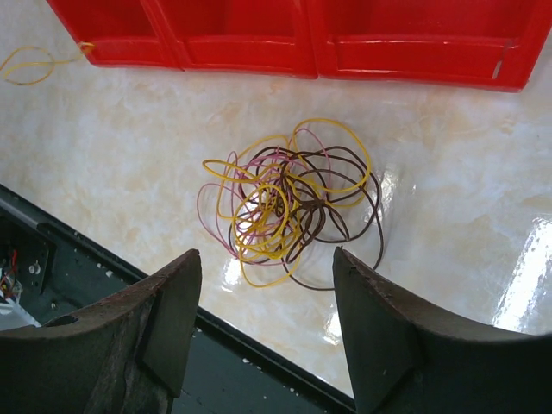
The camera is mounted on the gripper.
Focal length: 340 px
> For this image, is the camera closer to the surface at [462, 323] or not, when compared with the surface at [136, 60]? Write 1 for yes and 0 for no.
1
> Which lies at the greater depth: the surface at [92, 195] or the surface at [311, 99]?
the surface at [92, 195]
> Using depth, how far is the surface at [294, 96] from the surface at [462, 323]? Report lengths in inches.
roughly 9.0 in
> the camera and the surface at [13, 99] less than 34 in apart? Write 1 for yes and 0 for no.
1
> How much farther away does the surface at [294, 96] sit than the surface at [519, 159]? Report lengths in inches.
roughly 2.6 in
> what is distance between the surface at [13, 99] and the surface at [519, 159]
Report lengths in inches.
roughly 22.5 in
